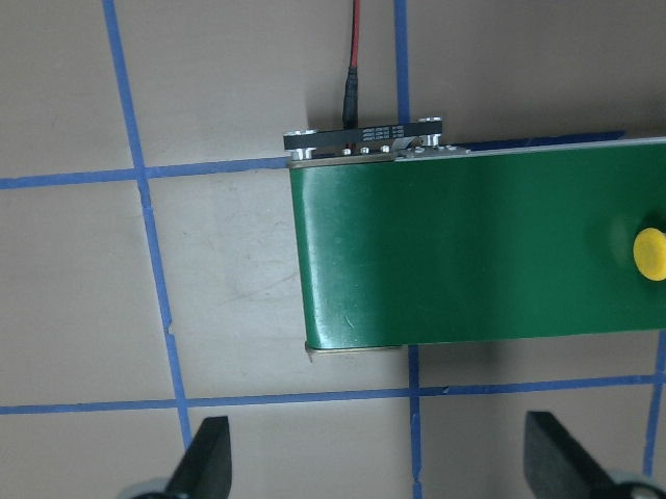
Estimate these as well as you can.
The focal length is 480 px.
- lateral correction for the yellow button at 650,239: right
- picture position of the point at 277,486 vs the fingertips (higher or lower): lower
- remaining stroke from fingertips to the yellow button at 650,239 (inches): 8.0
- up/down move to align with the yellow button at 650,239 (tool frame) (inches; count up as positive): 1.7
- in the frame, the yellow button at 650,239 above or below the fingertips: above
